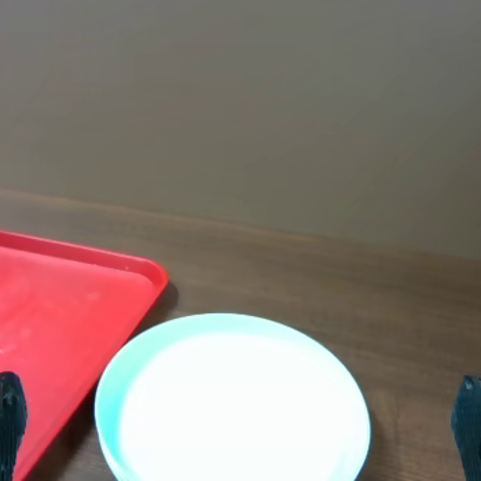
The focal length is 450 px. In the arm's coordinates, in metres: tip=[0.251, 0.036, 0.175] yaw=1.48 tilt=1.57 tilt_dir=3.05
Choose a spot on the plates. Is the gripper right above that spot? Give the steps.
Plates: at (237, 397)
Going straight down, the gripper lands: below the picture
Offset right in the picture ≈ 0.013 m
Offset up in the picture ≈ 0.179 m
Picture right, in the arm's axes = (cos(yaw), sin(yaw)) = (cos(1.48), sin(1.48)) = (0.091, 0.996)
Picture up, in the arm's axes = (-sin(yaw), cos(yaw)) = (-0.996, 0.091)
Move = offset right * picture right + offset up * picture up = 0.013 * (0.091, 0.996) + 0.179 * (-0.996, 0.091) = (-0.177, 0.029) m
New position = tip + move = (0.251, 0.036) + (-0.177, 0.029) = (0.074, 0.065) m
Length of the move = sqrt((-0.177)^2 + 0.029^2) = 0.179 m
Lined up (within 0.02 m)? 0.179 >= 0.02, so no
